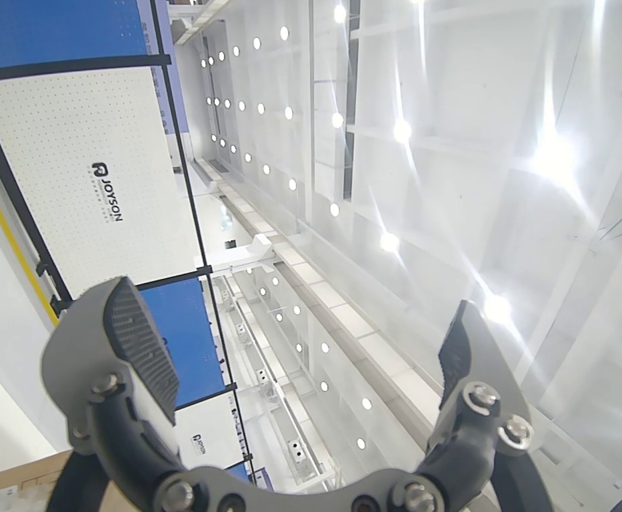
depth gap the spot at pixel column 220, row 361 vs the spot at pixel column 155, row 38 ... 1.08 m
the spot at pixel column 193, row 345 camera distance ... 2.80 m
the spot at pixel column 33, row 360 depth estimate ... 1.68 m
the spot at pixel column 38, row 200 depth ... 1.91 m
camera depth of the spot at pixel column 83, row 40 ... 1.78 m
